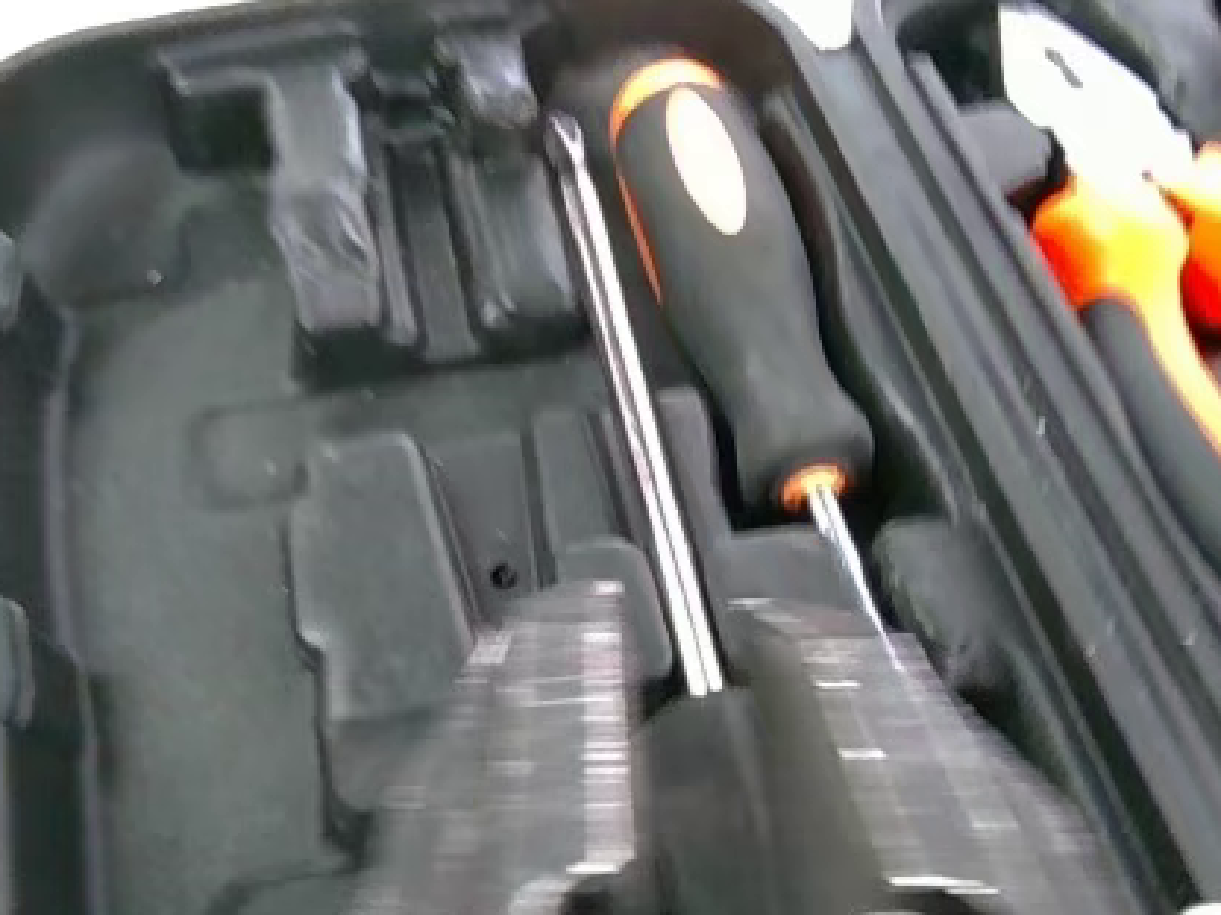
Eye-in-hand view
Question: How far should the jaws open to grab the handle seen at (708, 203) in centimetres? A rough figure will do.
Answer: 2 centimetres

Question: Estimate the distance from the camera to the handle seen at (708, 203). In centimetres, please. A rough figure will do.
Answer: 17 centimetres

